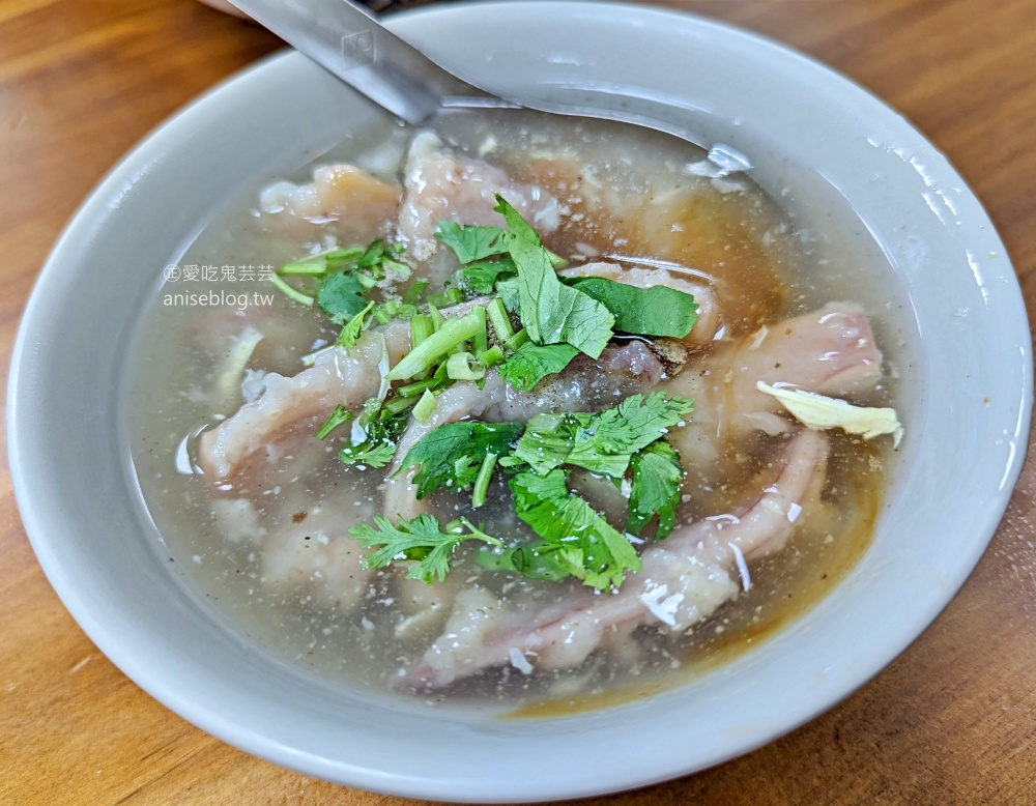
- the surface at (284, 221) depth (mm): 188
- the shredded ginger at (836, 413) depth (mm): 159
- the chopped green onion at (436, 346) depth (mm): 162
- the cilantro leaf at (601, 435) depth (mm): 152
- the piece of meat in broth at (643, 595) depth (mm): 148
